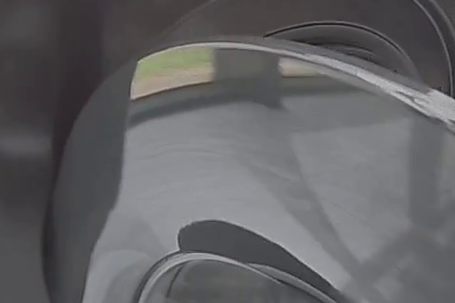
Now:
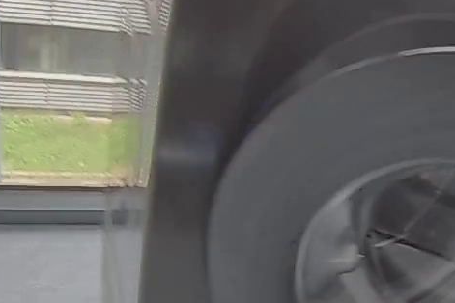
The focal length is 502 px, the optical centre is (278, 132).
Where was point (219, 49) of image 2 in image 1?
[11, 34]
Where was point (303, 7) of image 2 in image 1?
out of view
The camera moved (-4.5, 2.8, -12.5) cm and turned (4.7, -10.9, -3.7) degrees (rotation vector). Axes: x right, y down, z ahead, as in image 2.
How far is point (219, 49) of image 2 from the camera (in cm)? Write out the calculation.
Match in image 1: (11, 34)
Lens distortion: too large to triangulate
Depth by eye ≈ 40.7 cm
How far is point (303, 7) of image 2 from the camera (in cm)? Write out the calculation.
Match in image 1: out of view, so can't triangulate
Depth by eye ≈ 41.4 cm
